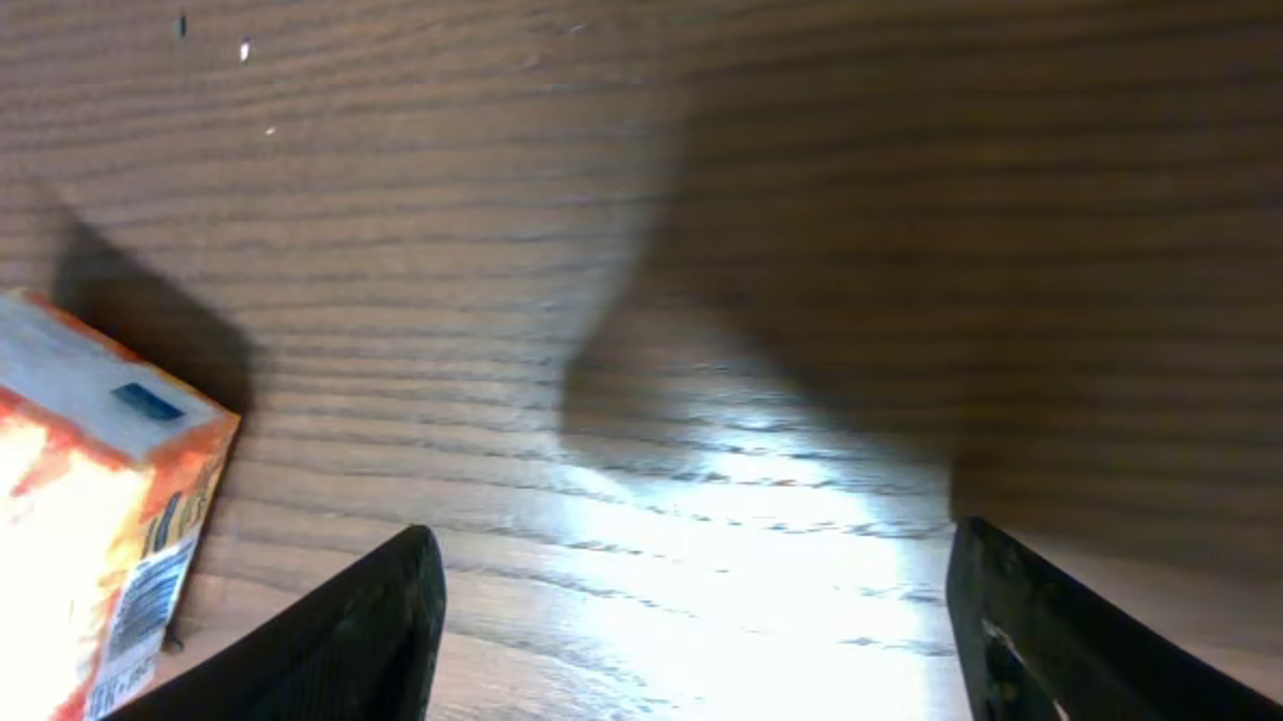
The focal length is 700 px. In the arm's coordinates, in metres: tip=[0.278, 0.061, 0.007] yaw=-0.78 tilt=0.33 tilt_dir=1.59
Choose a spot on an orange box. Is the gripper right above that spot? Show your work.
Orange box: at (113, 433)
Spot straight below the gripper: (711, 518)
Error right in the picture ≈ -0.098 m
Error up in the picture ≈ 0.013 m
Picture right, in the arm's axes = (cos(yaw), sin(yaw)) = (cos(-0.78), sin(-0.78)) = (0.711, -0.703)
Picture up, in the arm's axes = (-sin(yaw), cos(yaw)) = (0.703, 0.711)
Move = error right × picture right + error up × picture up = -0.098 × (0.711, -0.703) + 0.013 × (0.703, 0.711) = (-0.061, 0.078) m
New position = tip + move = (0.278, 0.061) + (-0.061, 0.078) = (0.217, 0.139) m
Length of the move = √((-0.061)² + 0.078²) = 0.099 m
Lined up (within 0.02 m)? 0.099 ≥ 0.02, so no
